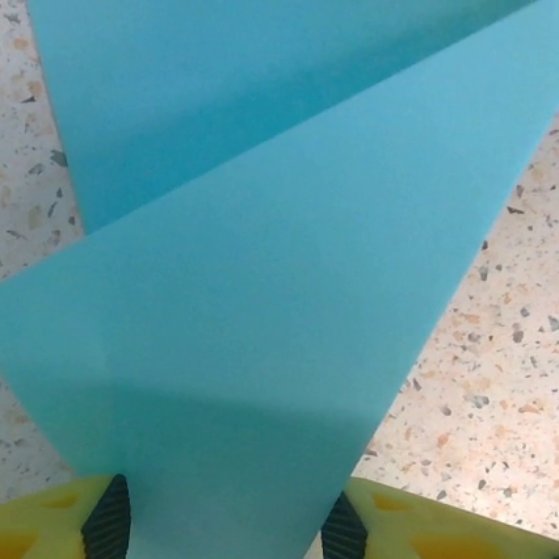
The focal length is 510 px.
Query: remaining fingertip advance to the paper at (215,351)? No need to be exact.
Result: Approximately 22 millimeters.
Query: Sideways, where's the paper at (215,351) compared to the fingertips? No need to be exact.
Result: Left: 2 millimeters.
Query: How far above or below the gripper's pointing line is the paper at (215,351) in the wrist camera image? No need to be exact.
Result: Up: 19 millimeters.
